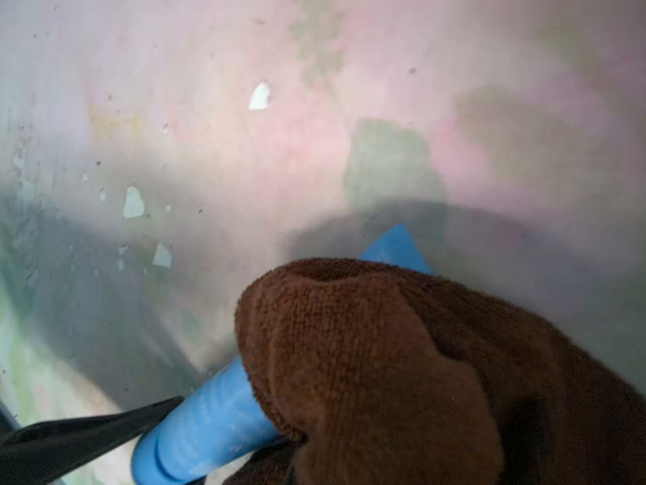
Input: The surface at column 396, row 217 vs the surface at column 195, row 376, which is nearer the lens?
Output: The surface at column 396, row 217
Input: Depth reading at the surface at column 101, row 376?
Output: 19 centimetres
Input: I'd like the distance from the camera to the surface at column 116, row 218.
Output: 17 centimetres
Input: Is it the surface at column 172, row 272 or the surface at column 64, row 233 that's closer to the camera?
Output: The surface at column 172, row 272
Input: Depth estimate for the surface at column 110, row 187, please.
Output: 17 centimetres
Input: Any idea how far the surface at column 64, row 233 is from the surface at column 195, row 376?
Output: 15 centimetres
